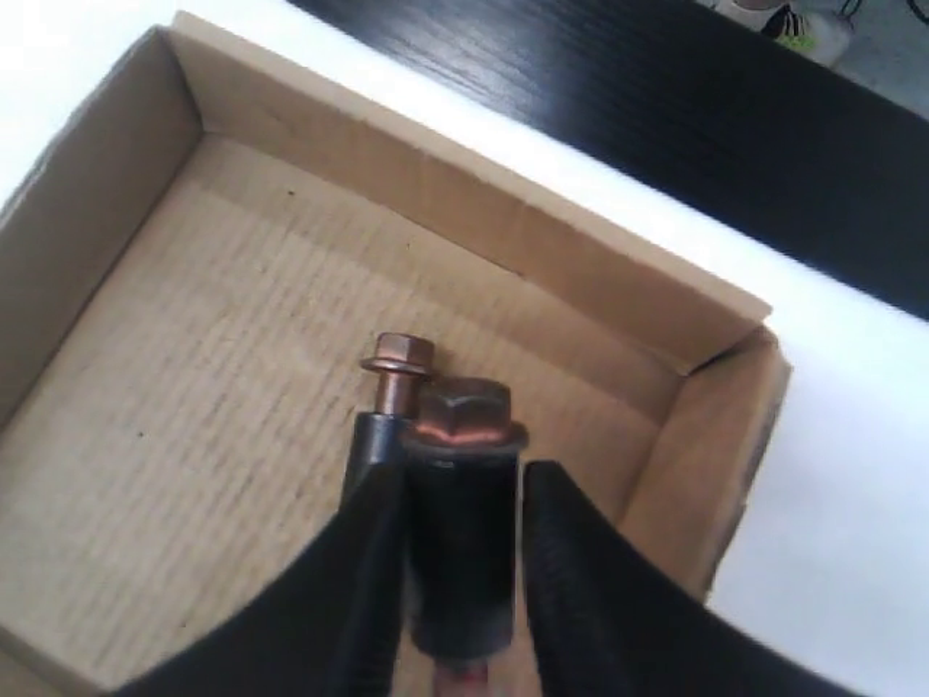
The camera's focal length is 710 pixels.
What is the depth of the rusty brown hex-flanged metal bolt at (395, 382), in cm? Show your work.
True size ≈ 2.0 cm
Edge pixels: (392, 415), (400, 334)
Size in the image = √((400 - 392)² + (415 - 334)²) = 81 px
Depth = focal length × true size / size in the image = 710 × 2.0 / 81 = 17.5 cm
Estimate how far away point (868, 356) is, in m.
0.20
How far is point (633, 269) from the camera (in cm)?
16.1
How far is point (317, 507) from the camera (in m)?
0.17
